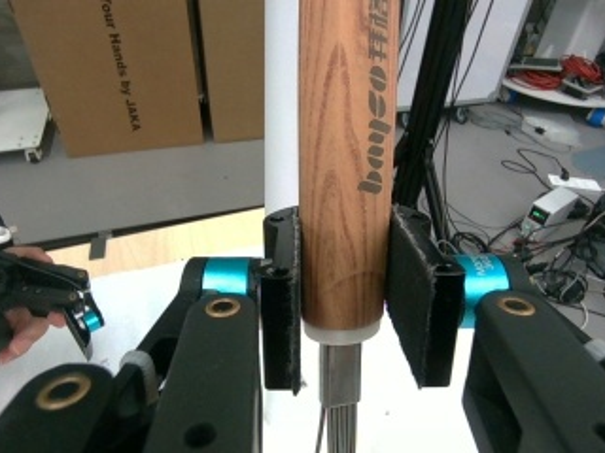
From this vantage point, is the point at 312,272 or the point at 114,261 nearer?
the point at 312,272

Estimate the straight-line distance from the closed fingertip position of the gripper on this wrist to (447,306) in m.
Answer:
0.043

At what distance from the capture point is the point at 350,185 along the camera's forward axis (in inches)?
3.53

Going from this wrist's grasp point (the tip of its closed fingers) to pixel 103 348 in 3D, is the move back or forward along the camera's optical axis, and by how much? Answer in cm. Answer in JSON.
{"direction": "forward", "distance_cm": 34.3}

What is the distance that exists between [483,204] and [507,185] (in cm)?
20.8

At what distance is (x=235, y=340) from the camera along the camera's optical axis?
61mm

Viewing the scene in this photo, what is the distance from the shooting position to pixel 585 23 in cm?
223.8

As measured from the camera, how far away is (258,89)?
1.941 m

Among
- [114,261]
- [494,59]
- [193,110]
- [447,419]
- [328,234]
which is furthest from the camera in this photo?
[494,59]

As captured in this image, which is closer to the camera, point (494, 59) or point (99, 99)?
point (99, 99)

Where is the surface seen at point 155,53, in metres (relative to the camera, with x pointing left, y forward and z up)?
(0.619, 1.725, 0.731)

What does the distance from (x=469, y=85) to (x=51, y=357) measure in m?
2.315

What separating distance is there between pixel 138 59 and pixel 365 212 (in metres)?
1.908

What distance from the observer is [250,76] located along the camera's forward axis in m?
1.888

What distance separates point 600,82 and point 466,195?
121.7 centimetres

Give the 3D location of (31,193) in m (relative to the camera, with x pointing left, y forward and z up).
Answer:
(1.144, 1.716, 0.140)

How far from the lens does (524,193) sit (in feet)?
5.944

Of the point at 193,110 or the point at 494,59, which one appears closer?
the point at 193,110

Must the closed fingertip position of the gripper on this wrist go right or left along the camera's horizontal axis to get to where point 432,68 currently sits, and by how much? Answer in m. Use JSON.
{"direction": "right", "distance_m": 0.373}

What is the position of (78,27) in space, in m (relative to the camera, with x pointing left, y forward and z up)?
(0.871, 1.580, 0.776)

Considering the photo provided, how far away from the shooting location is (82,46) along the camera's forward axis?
5.332 feet

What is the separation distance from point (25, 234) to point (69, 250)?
3.850 feet

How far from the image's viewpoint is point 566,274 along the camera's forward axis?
1.392 m

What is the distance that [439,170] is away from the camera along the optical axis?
1.938 m

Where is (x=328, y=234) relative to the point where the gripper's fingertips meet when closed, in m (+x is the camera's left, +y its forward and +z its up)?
(0.002, -0.021, 0.005)

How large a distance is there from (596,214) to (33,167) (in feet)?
7.545

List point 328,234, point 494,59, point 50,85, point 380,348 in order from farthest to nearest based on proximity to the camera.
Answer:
1. point 494,59
2. point 50,85
3. point 380,348
4. point 328,234
